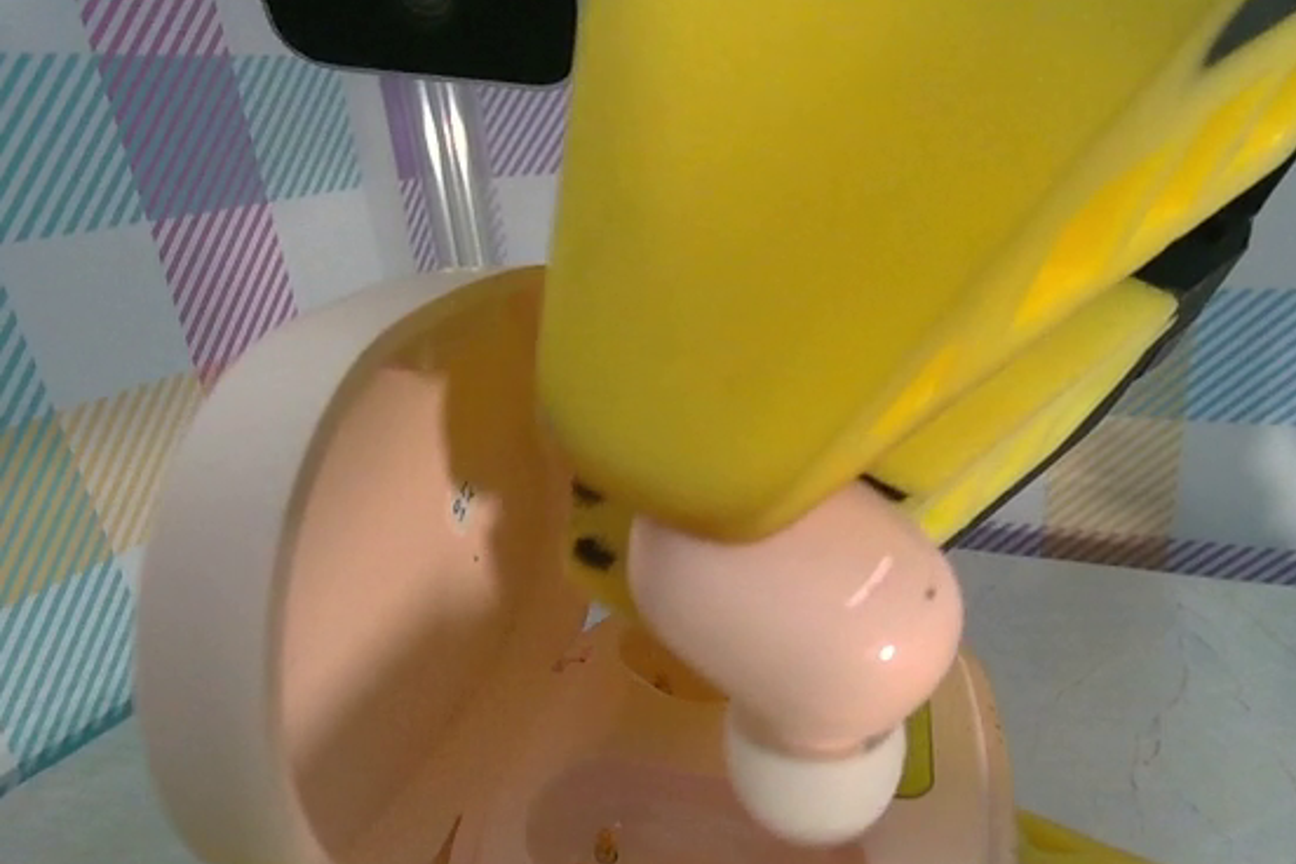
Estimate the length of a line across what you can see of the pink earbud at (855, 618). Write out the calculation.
Physical size ≈ 1.5 cm
Endpoints: (725, 690), (949, 567)
Size in pixels = √((949 − 725)² + (690 − 567)²) = 256 px
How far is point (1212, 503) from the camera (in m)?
0.634
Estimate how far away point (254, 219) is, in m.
0.602
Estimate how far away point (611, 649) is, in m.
0.085
